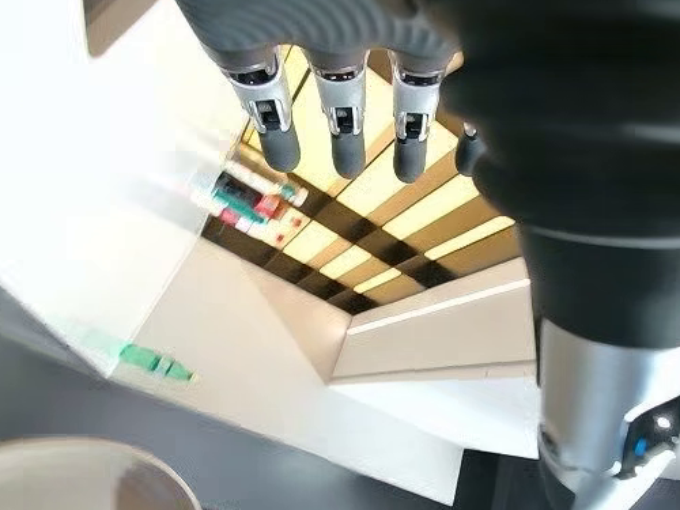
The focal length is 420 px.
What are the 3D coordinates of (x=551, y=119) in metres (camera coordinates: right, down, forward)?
(0.029, -0.018, 0.056)

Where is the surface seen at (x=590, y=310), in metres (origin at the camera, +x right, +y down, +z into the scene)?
(0.047, 0.010, 0.076)

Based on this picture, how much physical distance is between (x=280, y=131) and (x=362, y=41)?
7.3 cm

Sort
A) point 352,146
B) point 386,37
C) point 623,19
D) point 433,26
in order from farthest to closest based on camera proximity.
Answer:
point 352,146 > point 386,37 > point 433,26 > point 623,19

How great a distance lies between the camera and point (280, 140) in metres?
0.17

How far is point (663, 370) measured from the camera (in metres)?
0.08

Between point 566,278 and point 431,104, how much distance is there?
97mm

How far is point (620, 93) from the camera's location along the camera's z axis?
0.165ft

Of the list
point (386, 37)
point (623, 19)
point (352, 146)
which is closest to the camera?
point (623, 19)

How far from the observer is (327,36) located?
92mm

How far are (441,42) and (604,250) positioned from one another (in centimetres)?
5.9

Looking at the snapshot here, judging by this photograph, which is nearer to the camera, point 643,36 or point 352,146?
point 643,36

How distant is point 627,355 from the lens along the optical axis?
7.8 centimetres

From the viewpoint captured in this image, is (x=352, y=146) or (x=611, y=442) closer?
(x=611, y=442)

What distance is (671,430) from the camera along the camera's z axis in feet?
0.30

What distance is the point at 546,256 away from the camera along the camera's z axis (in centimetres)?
7.6

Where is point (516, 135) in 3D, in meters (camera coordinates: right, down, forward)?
(0.026, -0.018, 0.061)

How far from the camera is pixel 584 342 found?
82 mm

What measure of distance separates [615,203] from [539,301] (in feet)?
0.12

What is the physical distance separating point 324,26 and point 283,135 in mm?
78

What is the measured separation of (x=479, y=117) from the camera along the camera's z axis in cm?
6.5

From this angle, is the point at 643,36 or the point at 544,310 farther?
the point at 544,310

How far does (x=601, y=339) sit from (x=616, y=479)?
0.05 m
